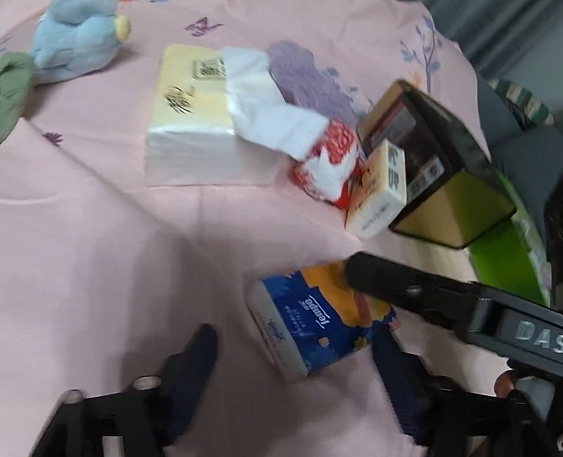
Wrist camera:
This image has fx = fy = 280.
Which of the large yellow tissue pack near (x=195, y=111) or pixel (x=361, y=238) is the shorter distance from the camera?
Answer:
the large yellow tissue pack near (x=195, y=111)
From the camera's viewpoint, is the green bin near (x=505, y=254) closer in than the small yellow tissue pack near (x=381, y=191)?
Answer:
no
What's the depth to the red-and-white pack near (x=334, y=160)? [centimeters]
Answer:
19.4 centimeters
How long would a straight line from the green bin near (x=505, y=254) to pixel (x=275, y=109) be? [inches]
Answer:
11.1 inches
